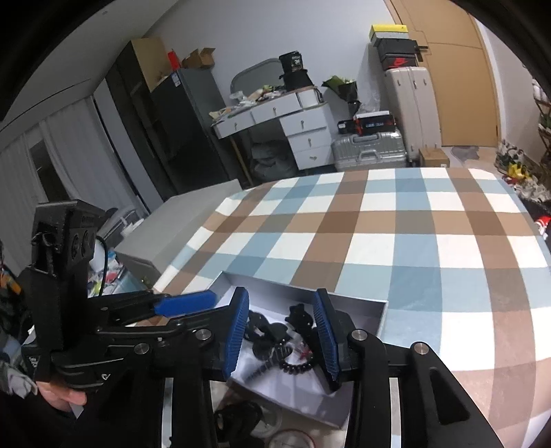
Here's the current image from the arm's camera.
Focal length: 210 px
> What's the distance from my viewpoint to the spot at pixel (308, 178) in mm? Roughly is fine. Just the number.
550
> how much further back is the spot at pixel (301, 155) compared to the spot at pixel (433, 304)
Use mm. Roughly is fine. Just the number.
1428
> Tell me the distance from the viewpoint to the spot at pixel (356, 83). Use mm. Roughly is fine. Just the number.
1395
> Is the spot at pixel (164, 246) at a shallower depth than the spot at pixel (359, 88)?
Yes
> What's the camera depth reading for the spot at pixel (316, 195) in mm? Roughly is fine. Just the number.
451
